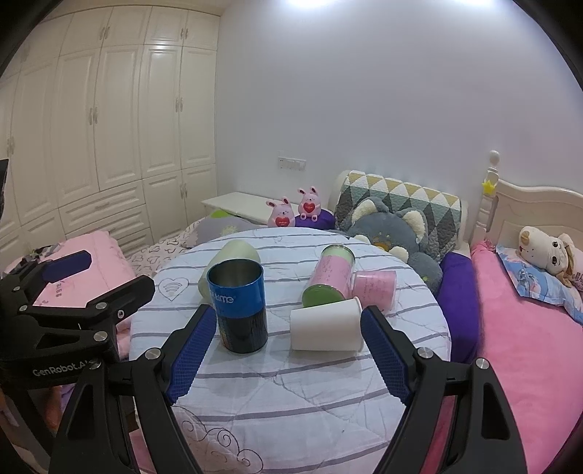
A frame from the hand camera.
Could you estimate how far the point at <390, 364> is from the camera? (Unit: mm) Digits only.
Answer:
77
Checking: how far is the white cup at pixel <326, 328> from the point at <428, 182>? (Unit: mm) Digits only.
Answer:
1130
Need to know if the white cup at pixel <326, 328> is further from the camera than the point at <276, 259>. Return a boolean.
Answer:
False
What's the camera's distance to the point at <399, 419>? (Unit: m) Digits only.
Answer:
0.171
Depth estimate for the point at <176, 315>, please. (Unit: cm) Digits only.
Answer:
31.4
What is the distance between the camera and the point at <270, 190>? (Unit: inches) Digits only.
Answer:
68.9
